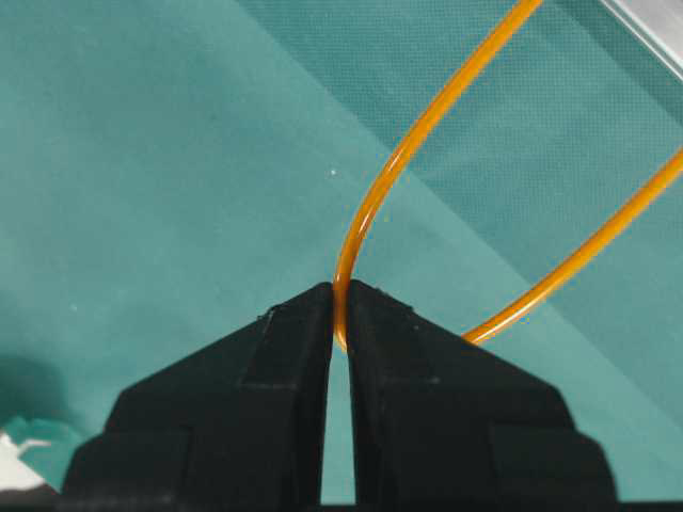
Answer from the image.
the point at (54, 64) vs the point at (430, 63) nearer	the point at (430, 63)
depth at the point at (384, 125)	27.0 cm
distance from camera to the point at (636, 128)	24.1 cm
